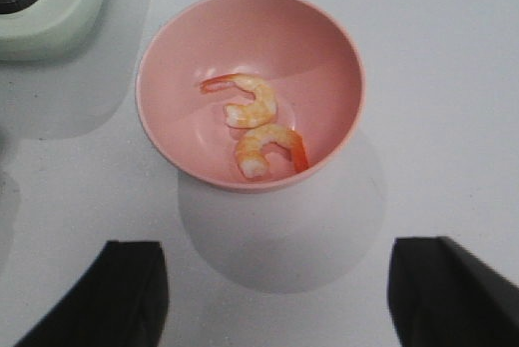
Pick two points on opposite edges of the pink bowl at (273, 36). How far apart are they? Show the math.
Actual size ≈ 13.2 cm
Edge pixels: (137, 91), (363, 91)
Apparent size = 363 - 137 = 226 px
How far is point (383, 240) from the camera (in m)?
0.309
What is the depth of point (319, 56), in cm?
32.1
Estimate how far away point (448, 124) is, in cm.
34.1
